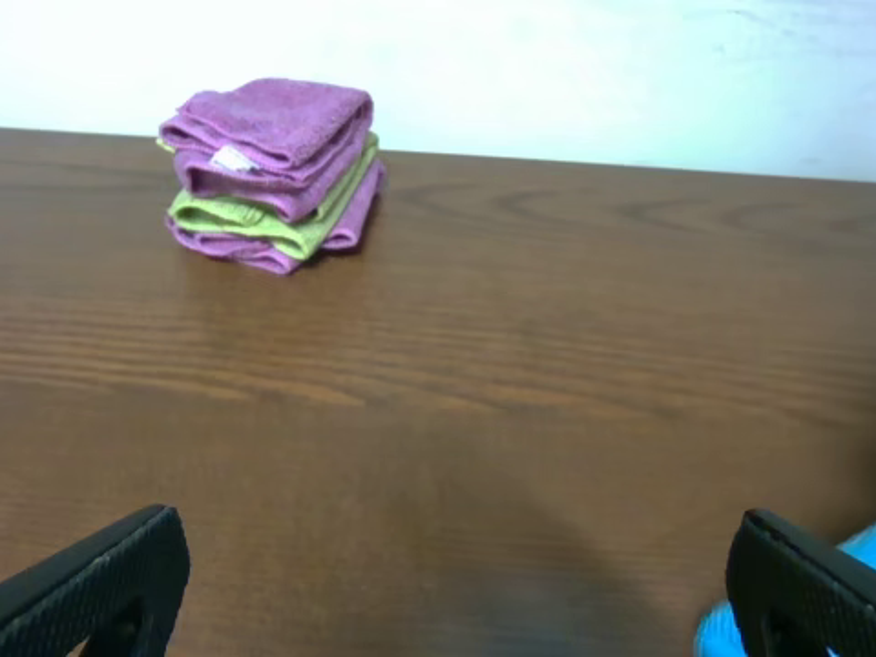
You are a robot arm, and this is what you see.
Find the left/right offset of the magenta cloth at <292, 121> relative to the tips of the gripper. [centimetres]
Roughly 10.9 centimetres to the left.
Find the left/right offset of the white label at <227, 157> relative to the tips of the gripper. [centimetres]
Roughly 13.7 centimetres to the left.
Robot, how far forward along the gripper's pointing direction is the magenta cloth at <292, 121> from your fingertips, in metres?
Approximately 0.349 metres.
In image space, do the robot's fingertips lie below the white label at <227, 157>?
Yes.
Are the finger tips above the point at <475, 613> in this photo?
Yes.
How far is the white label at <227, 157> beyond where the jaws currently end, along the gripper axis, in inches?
Close to 11.6 inches.
